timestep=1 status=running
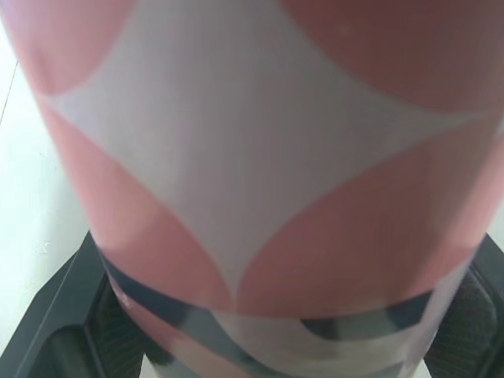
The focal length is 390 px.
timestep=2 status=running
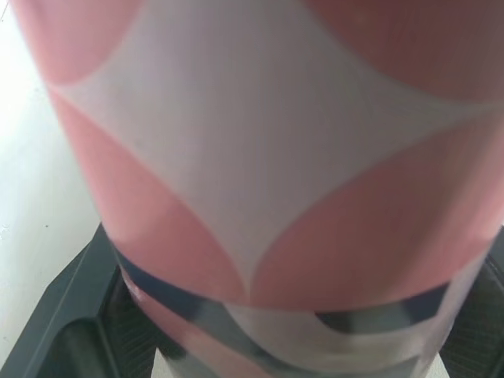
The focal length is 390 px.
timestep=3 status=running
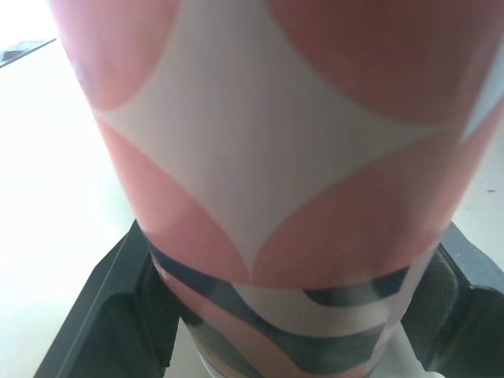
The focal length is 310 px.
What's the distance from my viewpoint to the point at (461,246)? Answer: about 0.062m
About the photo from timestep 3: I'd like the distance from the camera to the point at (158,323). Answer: about 0.064m
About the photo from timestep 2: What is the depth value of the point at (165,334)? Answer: about 0.062m
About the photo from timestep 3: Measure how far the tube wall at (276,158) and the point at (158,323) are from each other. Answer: about 0.045m
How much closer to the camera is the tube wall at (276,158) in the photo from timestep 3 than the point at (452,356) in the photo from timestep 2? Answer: 0.027m
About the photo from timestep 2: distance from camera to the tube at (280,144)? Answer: about 0.044m
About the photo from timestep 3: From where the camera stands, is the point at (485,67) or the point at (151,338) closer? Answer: the point at (485,67)
